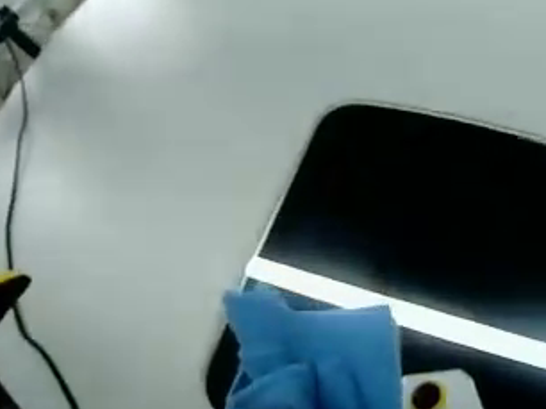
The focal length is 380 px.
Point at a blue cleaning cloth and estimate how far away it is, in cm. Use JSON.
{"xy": [322, 368], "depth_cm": 11.1}
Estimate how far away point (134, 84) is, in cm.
27.1
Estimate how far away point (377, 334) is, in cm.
11.6
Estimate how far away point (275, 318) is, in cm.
12.2
